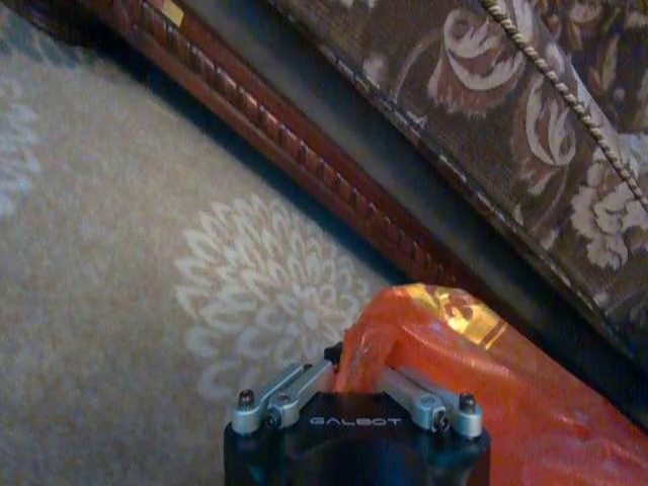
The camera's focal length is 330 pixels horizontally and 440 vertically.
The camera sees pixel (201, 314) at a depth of 428 millimeters.
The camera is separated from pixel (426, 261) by 703 millimeters.
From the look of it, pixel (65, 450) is 274 millimeters from the camera.
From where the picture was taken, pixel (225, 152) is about 647 millimeters away.
